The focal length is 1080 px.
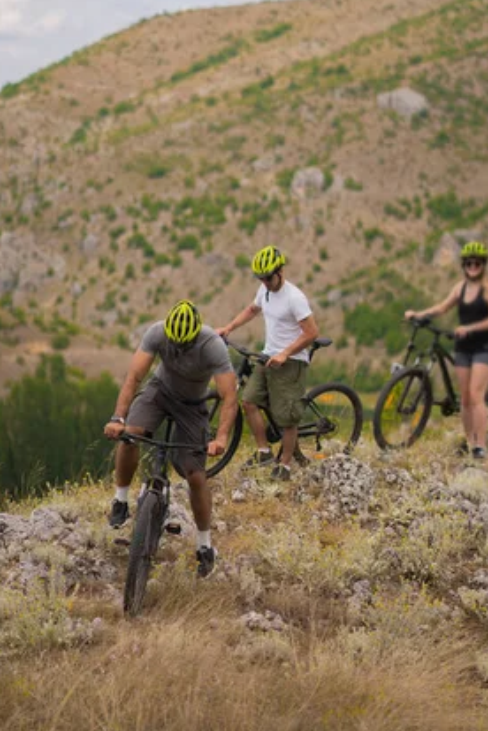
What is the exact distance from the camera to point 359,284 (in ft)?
256

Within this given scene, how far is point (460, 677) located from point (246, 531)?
2327mm

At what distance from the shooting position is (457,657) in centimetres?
612

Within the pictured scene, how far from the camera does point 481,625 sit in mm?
6869

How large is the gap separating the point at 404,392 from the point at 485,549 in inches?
117

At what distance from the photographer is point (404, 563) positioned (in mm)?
7495

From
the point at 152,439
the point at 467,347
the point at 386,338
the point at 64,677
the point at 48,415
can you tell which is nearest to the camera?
the point at 64,677

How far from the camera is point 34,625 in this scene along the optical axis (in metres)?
5.98

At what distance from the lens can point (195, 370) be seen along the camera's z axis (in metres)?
6.66

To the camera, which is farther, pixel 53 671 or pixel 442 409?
pixel 442 409

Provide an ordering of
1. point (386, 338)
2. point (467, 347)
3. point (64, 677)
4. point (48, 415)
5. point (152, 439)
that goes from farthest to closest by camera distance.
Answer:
1. point (386, 338)
2. point (48, 415)
3. point (467, 347)
4. point (152, 439)
5. point (64, 677)

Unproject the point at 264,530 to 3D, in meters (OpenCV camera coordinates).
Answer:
(0.15, 1.21, 8.04)

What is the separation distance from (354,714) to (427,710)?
1.24 ft

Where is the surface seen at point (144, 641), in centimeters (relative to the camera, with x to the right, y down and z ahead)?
(-53, 147, 585)

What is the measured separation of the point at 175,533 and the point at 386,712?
7.10ft

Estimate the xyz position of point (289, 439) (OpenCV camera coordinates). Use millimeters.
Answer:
(373, 614, 9010)

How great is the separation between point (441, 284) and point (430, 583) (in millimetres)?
69392

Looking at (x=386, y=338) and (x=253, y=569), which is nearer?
(x=253, y=569)

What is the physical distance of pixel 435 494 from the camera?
8737mm

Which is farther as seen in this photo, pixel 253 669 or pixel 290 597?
pixel 290 597

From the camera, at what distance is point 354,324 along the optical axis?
73066 millimetres

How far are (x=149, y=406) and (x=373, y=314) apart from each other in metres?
66.8

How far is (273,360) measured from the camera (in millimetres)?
8524
